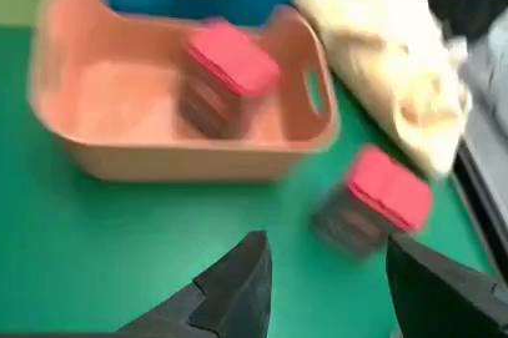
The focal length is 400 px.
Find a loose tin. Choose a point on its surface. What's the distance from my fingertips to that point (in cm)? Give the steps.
Where the fingertips would meet: pixel (334, 248), depth ≈ 10.9 cm
Loose tin: pixel (390, 196), depth ≈ 29.5 cm
Forward = object depth − fingertip depth = 29.5 − 10.9 = 18.6 cm
Right of the fingertips ≈ 5.9 cm
Down from the fingertips ≈ -0.6 cm
Distance = √(forward² + right² + down²) = √(18.6² + 5.9² + (-0.6)²) = 19.5 cm
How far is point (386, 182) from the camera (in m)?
0.299
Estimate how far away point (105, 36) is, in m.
0.335
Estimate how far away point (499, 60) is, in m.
2.177
